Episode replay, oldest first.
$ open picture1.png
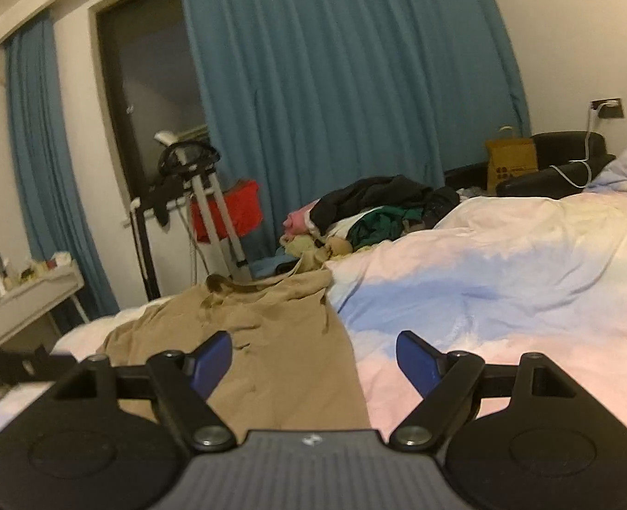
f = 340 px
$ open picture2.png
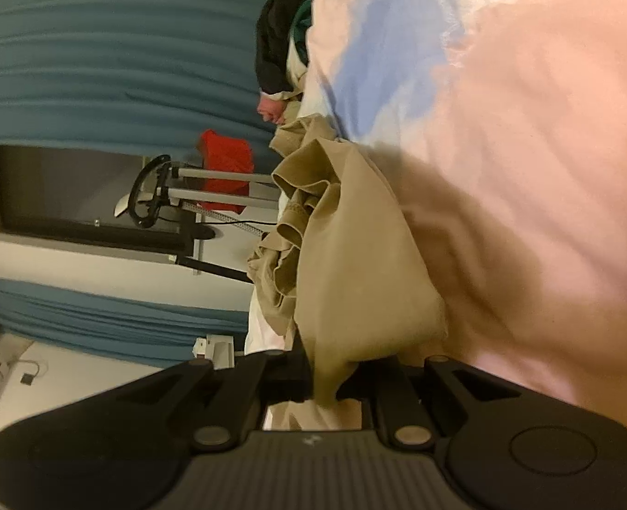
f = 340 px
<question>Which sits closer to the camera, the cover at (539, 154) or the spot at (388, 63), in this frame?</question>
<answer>cover at (539, 154)</answer>
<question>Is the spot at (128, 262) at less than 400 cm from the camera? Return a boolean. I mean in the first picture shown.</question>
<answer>True</answer>
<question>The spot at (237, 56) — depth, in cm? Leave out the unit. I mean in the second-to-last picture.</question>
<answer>152</answer>
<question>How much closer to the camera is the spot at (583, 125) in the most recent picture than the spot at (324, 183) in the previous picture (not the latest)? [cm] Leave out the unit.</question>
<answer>163</answer>
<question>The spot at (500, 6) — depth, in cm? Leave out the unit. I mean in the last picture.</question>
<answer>14</answer>
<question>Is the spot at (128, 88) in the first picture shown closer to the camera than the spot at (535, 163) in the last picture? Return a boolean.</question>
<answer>False</answer>
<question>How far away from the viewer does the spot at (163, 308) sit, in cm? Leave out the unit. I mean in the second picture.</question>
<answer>194</answer>
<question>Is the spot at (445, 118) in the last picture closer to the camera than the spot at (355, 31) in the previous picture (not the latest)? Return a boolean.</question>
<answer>True</answer>
